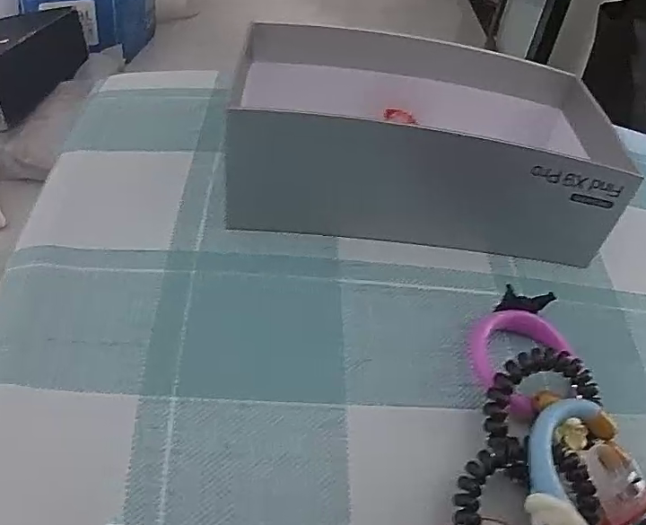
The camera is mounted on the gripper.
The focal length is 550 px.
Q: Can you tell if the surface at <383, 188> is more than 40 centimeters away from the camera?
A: nope
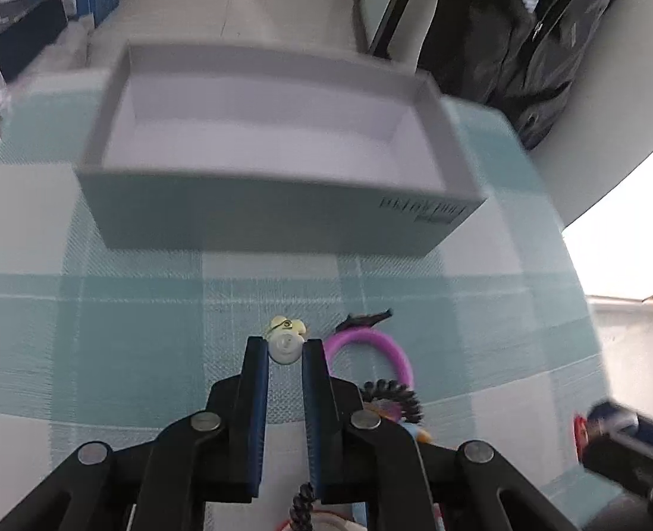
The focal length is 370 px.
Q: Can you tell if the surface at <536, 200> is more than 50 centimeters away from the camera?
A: nope
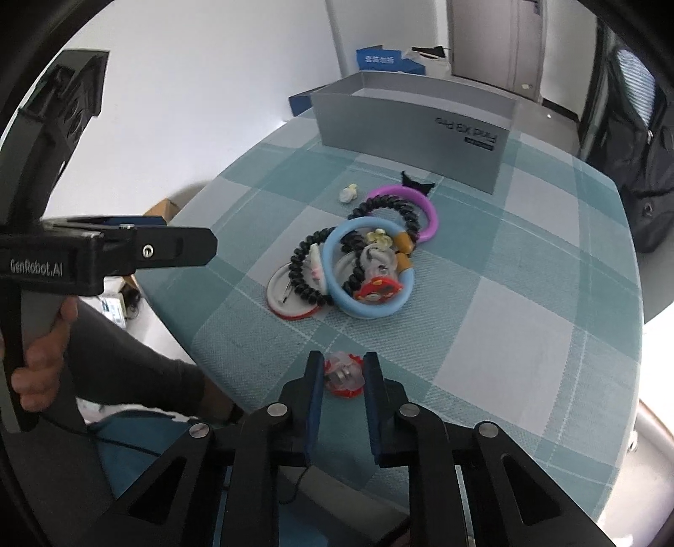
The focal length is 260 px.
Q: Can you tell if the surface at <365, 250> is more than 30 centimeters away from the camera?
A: nope
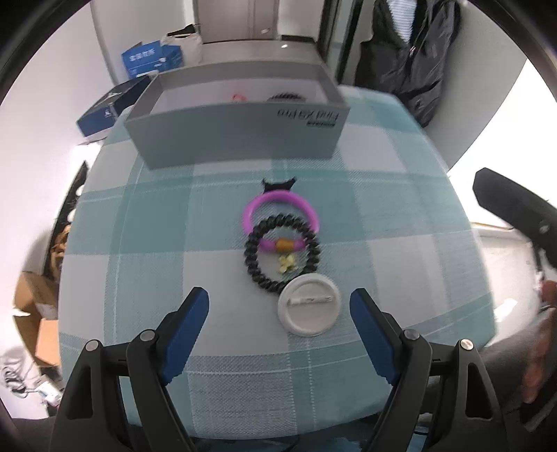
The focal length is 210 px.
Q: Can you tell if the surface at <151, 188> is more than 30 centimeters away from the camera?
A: nope
